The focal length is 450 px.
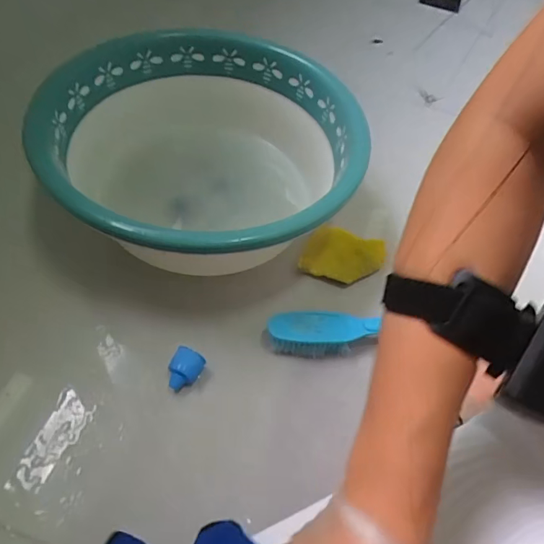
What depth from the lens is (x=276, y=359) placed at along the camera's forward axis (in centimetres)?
49.0

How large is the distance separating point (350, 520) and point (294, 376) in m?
0.265

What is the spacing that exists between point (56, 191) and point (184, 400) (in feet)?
0.786

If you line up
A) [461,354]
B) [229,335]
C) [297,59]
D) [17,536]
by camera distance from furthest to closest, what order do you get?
1. [297,59]
2. [229,335]
3. [17,536]
4. [461,354]

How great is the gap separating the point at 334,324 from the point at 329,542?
0.289 metres

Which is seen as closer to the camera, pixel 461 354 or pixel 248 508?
pixel 461 354

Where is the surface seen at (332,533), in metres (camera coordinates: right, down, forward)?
(0.029, 0.126, 0.217)

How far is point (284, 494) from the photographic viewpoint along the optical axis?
1.339 feet

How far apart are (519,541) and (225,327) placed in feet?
1.047

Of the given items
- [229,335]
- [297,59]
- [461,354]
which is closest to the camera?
[461,354]

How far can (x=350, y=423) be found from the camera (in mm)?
448

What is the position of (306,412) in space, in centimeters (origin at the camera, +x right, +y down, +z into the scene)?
(3.5, 14.4, 46.0)

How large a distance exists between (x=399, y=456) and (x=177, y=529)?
0.256 meters

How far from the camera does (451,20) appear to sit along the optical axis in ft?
3.451

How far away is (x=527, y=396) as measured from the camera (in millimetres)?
232

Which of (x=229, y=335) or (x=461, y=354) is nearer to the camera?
(x=461, y=354)

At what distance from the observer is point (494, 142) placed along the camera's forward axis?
218 mm

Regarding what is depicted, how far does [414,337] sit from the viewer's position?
0.228 metres

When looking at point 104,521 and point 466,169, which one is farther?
point 104,521

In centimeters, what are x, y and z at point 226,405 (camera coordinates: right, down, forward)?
(-4.7, 13.7, 46.2)

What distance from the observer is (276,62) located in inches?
24.15

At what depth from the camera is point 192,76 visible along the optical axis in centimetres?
64.2

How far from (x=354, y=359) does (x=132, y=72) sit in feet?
1.553
